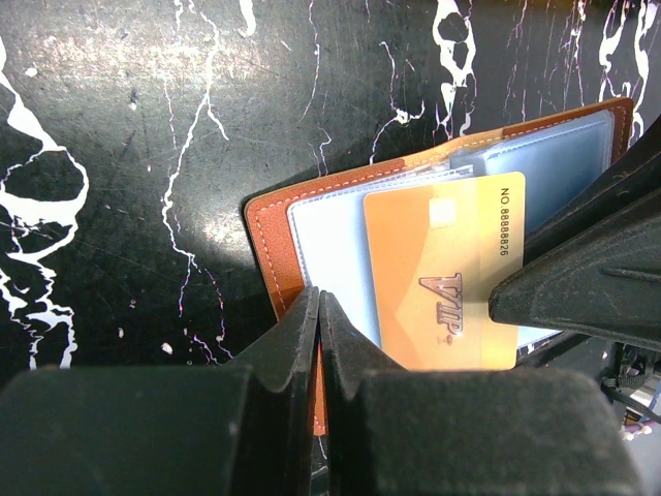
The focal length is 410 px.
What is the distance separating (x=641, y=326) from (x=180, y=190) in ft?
0.501

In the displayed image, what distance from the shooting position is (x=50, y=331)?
0.361 feet

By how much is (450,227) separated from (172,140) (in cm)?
9.2

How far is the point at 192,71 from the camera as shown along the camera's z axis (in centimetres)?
11.5

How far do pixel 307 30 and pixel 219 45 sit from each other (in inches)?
1.20

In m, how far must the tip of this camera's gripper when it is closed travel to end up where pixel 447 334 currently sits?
0.052

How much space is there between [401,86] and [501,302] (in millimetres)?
88

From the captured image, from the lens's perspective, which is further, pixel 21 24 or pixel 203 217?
pixel 203 217

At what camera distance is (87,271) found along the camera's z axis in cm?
11.2

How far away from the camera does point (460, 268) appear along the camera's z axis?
0.142 m

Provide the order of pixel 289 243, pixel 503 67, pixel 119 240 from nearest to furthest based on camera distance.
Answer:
pixel 119 240, pixel 289 243, pixel 503 67

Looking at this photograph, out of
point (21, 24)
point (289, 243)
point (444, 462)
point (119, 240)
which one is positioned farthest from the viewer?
point (289, 243)

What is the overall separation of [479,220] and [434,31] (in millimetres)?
80

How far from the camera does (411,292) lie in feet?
0.489

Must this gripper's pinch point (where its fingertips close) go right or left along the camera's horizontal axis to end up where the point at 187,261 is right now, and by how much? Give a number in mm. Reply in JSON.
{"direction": "left", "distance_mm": 40}

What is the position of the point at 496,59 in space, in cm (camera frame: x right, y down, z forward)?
(7.8, -8.6, 18.0)

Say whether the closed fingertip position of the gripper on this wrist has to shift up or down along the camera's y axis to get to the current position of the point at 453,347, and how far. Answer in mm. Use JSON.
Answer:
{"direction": "down", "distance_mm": 19}

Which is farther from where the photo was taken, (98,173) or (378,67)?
(378,67)

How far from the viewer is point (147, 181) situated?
115 mm

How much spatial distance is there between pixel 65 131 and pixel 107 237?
2.9 cm

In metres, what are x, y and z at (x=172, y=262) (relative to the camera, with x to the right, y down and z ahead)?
(-0.046, 0.004, 0.124)

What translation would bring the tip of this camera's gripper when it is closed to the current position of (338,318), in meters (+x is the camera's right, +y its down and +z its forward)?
(0.006, 0.000, -0.038)

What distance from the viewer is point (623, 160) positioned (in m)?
0.138

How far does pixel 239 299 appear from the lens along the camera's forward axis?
0.455 feet

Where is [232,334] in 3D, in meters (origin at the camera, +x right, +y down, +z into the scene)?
(-0.031, 0.029, 0.140)

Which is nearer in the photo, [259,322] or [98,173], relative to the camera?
[98,173]

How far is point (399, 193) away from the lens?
0.134m
